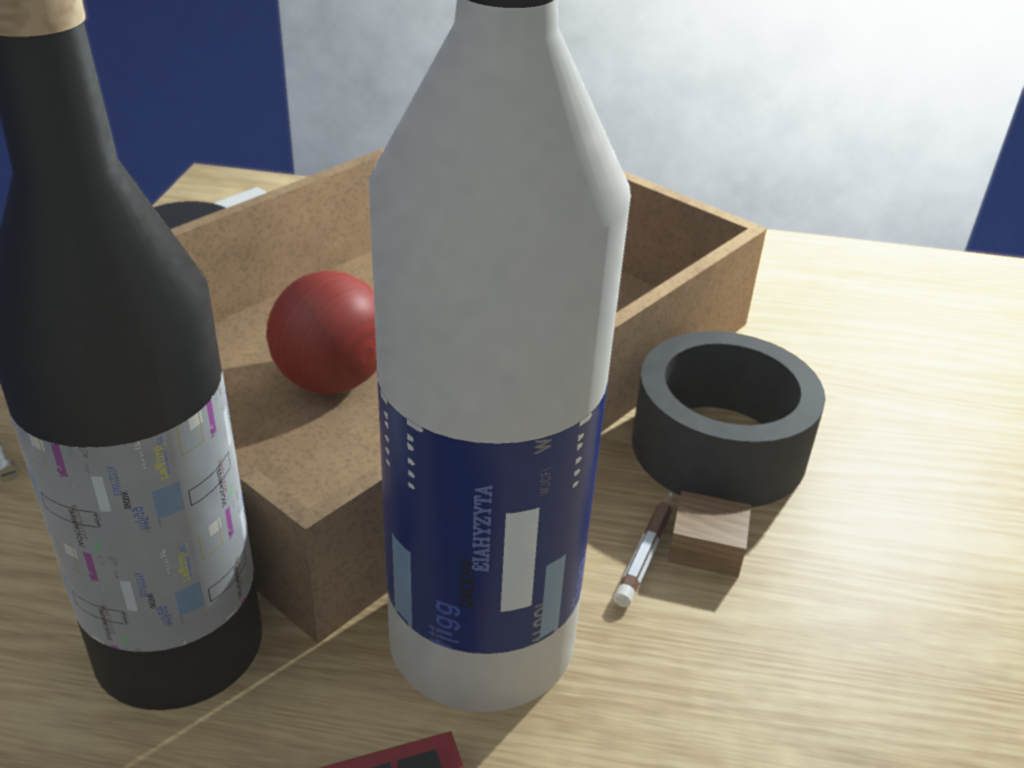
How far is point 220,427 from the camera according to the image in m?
0.39

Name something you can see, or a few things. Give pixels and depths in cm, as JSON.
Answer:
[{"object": "pencil", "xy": [643, 553], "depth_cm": 51.8}]

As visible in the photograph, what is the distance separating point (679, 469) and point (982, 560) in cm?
16.4

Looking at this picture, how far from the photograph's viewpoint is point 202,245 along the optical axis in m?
0.64

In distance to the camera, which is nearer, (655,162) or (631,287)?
(631,287)

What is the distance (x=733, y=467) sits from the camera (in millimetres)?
542

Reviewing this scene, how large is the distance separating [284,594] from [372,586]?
4.1cm

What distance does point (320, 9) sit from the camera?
1040 millimetres

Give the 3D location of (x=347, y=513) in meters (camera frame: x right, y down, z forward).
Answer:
(-0.072, 0.057, 0.447)

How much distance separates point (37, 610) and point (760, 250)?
1.549 ft

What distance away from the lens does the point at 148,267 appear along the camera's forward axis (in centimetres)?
33.8

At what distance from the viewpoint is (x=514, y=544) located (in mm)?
388

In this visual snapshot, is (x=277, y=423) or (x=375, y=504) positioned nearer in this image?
(x=375, y=504)

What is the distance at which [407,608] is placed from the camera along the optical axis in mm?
428

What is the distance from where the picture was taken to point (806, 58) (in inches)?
38.96

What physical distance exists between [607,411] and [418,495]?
0.779 feet

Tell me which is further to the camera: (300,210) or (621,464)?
(300,210)

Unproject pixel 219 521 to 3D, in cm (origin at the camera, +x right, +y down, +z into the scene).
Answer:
(-11.6, 5.4, 40.4)
